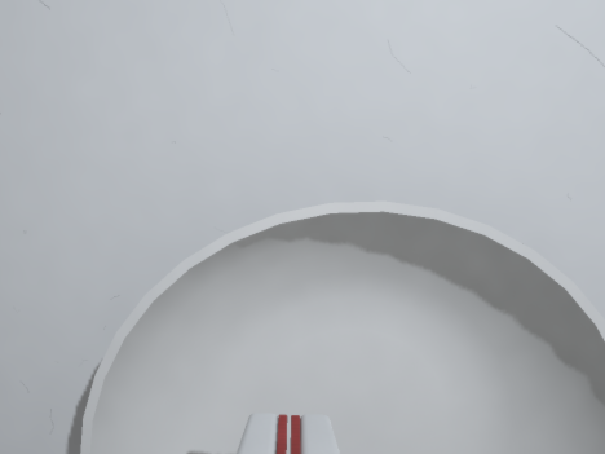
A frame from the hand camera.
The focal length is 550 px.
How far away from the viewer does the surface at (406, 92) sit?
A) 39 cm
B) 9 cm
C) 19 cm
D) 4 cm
C)

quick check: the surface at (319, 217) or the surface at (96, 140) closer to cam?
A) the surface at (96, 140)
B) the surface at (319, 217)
B)

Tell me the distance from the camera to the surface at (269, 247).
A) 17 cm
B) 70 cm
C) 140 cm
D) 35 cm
A)

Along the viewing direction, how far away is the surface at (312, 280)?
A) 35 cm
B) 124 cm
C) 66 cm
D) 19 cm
D)

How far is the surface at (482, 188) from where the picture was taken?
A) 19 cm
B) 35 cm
A)

